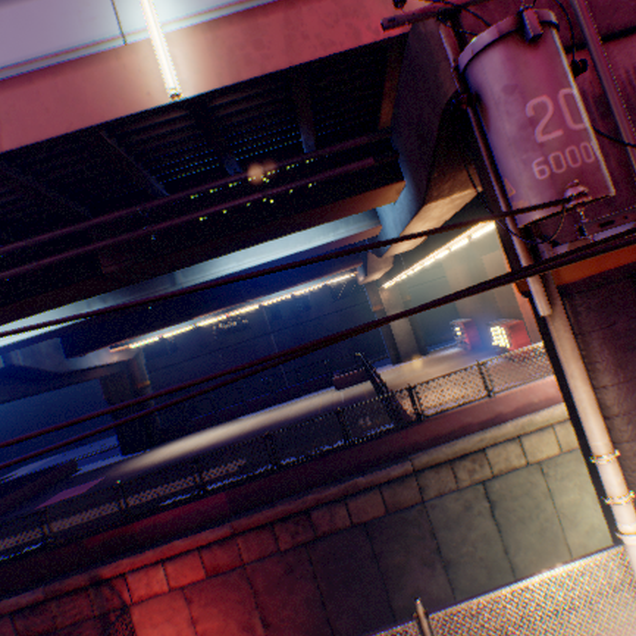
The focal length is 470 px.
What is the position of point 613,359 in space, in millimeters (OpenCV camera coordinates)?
(4172, 566, 6411)

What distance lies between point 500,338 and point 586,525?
11.9 meters

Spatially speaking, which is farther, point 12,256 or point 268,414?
point 268,414

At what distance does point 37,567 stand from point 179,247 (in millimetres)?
12289

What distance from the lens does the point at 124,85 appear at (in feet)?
24.1

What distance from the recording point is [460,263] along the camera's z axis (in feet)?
100

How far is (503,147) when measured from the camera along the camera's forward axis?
3792 mm

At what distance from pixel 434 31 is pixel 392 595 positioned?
52.2ft

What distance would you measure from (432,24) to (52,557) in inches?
721

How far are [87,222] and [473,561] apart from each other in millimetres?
15008

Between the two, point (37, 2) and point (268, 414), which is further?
point (268, 414)

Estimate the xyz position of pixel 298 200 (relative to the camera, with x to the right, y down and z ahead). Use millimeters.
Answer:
(-403, -2736, 10696)

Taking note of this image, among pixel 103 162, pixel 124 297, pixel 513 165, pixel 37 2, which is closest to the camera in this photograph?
pixel 513 165

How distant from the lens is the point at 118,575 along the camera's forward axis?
15.9 metres

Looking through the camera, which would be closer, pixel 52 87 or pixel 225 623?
pixel 52 87

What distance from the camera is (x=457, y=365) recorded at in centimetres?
2857

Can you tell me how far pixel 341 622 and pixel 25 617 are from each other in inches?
386

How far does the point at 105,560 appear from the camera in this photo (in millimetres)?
16090

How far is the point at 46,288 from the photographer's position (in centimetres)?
1093

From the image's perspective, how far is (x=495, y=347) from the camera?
26.7m

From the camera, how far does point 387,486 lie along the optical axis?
1555 cm

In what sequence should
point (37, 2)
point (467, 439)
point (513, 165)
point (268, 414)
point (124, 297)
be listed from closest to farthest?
point (513, 165), point (37, 2), point (467, 439), point (124, 297), point (268, 414)

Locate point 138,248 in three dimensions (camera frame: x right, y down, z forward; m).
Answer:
(-4.01, -1.60, 10.84)
